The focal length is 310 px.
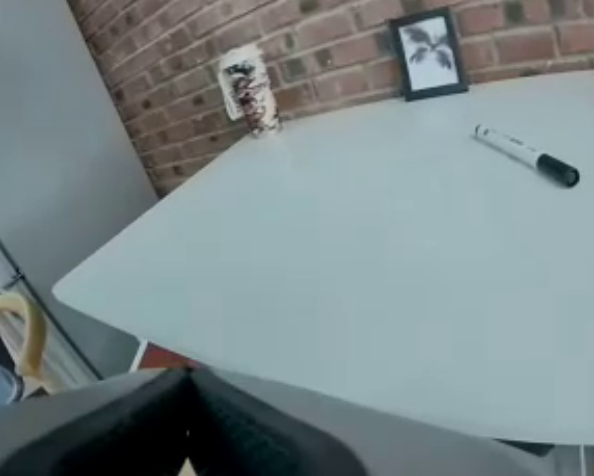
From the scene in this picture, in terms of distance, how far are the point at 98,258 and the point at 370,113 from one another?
0.522 meters

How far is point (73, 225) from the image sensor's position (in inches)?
25.60

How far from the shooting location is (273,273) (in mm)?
267

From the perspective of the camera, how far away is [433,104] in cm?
51.3

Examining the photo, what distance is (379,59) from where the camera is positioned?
1.920 ft

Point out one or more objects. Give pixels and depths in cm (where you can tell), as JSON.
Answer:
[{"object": "black marker", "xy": [526, 159]}, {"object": "patterned cup", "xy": [246, 88], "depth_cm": 57.8}]

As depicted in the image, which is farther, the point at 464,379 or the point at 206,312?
the point at 206,312

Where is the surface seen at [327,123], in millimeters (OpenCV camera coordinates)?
(64, -215, 598)

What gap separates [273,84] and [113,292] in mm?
579

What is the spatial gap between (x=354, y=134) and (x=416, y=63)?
0.197m

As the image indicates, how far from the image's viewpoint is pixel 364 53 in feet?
1.920

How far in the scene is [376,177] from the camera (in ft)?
1.171

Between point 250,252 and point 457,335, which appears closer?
point 457,335

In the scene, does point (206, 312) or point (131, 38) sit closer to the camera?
point (206, 312)

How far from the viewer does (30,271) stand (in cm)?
54.2

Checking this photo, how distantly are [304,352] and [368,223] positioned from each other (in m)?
0.137

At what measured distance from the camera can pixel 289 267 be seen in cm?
26.9

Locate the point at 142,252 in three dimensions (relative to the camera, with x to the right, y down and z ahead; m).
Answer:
(-0.187, 0.020, 0.354)
